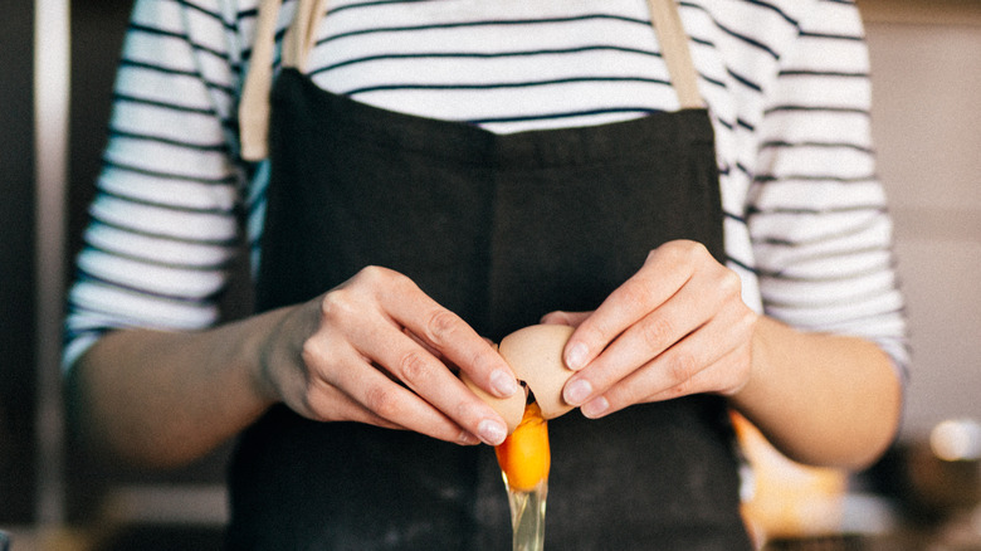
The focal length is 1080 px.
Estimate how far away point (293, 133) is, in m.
0.76
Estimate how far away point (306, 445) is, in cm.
74.6
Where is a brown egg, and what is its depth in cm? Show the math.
Pixel: (532, 371)
Edges: (508, 433), (555, 325)
Size in pixels = sqrt((555 - 508)^2 + (433 - 325)^2) = 118 px
True size ≈ 7.0 cm
Distance from the camera = focal length * true size / size in pixels = 1080 * 7.0 / 118 = 64.1 cm
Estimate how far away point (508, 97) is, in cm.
74.2
